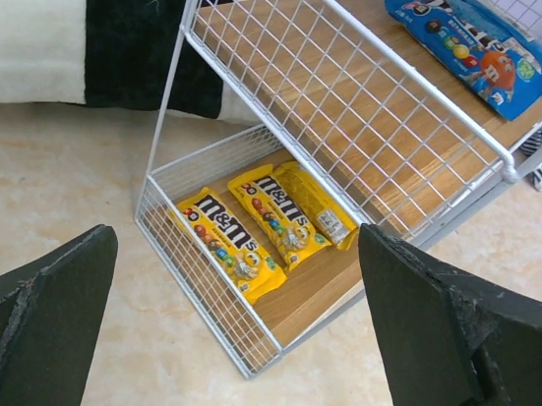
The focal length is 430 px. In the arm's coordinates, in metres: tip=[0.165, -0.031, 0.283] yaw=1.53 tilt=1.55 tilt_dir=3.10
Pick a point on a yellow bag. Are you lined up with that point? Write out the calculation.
Yellow bag: at (292, 233)
Spot straight below the gripper: (136, 402)
Offset right in the image ≈ 0.138 m
Offset up in the image ≈ 0.168 m
Image right, in the arm's axes = (cos(yaw), sin(yaw)) = (cos(1.53), sin(1.53)) = (0.041, 0.999)
Image up, in the arm's axes = (-sin(yaw), cos(yaw)) = (-0.999, 0.041)
Move = offset right × image right + offset up × image up = 0.138 × (0.041, 0.999) + 0.168 × (-0.999, 0.041) = (-0.162, 0.145) m
Goal = tip + move = (0.165, -0.031) + (-0.162, 0.145) = (0.003, 0.114) m
Distance to move = √((-0.162)² + 0.145²) = 0.217 m
Lined up (within 0.02 m)? 0.217 ≥ 0.02, so no
